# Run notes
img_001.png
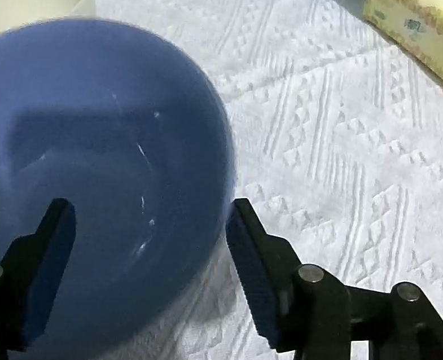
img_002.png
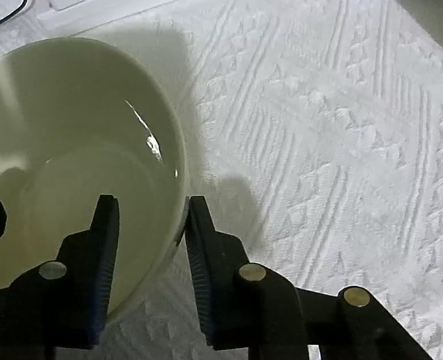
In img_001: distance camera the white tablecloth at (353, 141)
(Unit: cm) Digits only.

21.7

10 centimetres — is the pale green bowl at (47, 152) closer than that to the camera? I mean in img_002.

no

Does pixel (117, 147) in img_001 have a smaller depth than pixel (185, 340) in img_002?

no

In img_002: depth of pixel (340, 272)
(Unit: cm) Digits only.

15.1

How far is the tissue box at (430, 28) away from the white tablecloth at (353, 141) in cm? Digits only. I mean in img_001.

11.5

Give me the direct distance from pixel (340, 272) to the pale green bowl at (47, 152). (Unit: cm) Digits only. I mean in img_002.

15.3

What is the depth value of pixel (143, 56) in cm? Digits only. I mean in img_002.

20.1

